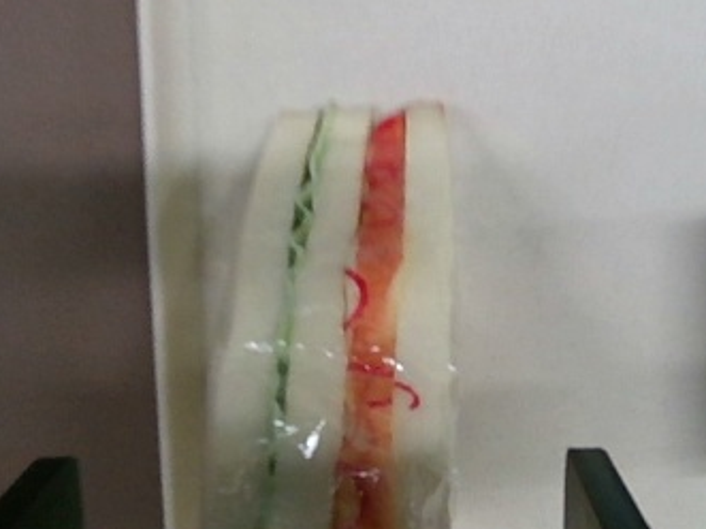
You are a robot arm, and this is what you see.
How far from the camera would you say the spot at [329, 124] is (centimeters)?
About 23.0 centimeters.

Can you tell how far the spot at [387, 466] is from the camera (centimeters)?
About 16.7 centimeters.

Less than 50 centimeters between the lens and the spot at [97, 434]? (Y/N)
Y.

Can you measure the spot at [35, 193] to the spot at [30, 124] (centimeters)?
About 2.0 centimeters.

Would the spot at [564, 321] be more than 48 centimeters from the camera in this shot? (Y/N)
N.

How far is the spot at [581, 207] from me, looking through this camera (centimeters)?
About 23.2 centimeters.

